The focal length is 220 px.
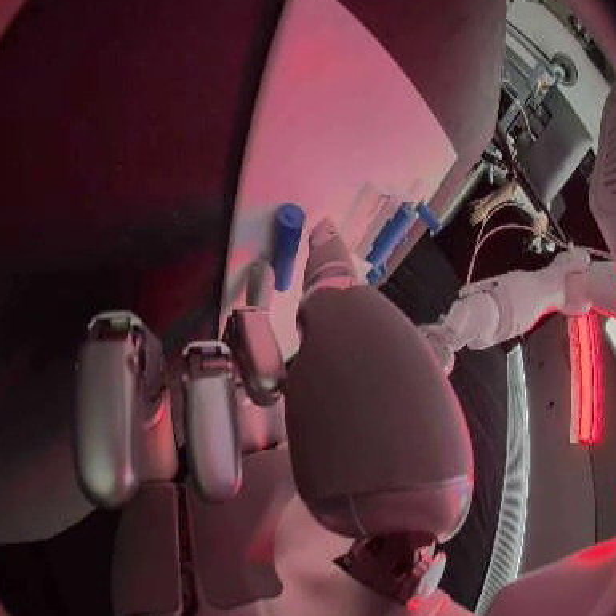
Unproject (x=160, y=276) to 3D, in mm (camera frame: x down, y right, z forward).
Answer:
(-12, -65, 81)

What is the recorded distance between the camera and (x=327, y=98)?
0.074 meters

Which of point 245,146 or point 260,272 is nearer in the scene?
point 245,146

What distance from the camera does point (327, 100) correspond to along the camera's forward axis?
0.074 meters

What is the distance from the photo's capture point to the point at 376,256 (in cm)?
21.1

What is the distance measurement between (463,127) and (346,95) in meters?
0.259

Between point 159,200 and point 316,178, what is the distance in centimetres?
7.7

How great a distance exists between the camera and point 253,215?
0.094 m

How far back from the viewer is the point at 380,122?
0.346 feet

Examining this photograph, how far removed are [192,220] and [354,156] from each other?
94 millimetres

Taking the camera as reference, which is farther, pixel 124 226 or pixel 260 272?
pixel 260 272

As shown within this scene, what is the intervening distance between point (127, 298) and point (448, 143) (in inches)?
13.07

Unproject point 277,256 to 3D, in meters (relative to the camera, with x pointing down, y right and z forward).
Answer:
(-0.023, -0.017, 0.120)

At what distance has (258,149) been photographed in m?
0.072

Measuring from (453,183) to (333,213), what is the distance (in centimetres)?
46.9

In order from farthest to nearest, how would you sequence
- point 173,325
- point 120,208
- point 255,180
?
point 173,325 → point 255,180 → point 120,208

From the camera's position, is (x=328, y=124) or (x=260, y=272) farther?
(x=260, y=272)

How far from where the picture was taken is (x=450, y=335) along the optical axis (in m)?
0.377

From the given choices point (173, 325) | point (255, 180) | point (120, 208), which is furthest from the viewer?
point (173, 325)

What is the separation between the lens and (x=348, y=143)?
103mm

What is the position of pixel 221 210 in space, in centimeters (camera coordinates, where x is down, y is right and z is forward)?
(-3.4, -3.6, 8.3)

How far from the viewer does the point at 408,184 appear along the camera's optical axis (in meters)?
0.208

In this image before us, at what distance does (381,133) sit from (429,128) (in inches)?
3.17
